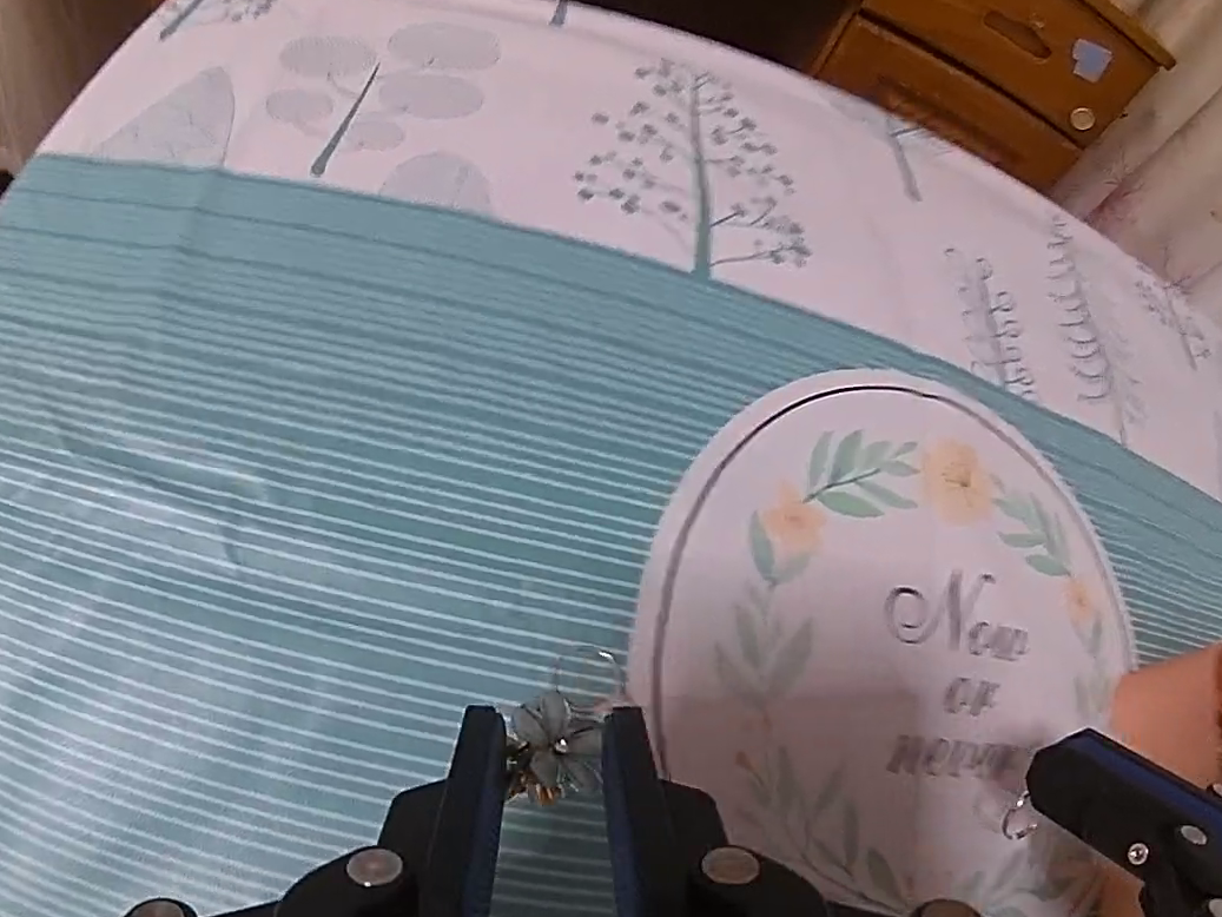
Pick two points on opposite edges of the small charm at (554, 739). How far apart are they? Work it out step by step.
Physical size ≈ 2.6 cm
Edge pixels: (550, 804), (558, 690)
Size in the image = √((558 − 550)² + (804 − 690)²) = 114 px
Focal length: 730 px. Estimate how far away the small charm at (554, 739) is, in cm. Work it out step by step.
Distance = focal length × physical size / size in the image = 730 × 2.6 / 114 = 16.6 cm
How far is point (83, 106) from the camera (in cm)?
19.6
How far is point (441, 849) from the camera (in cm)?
8.0
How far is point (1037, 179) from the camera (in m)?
0.667
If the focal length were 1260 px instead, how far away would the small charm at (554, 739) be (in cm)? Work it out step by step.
Distance = focal length × physical size / size in the image = 1260 × 2.6 / 114 = 28.7 cm
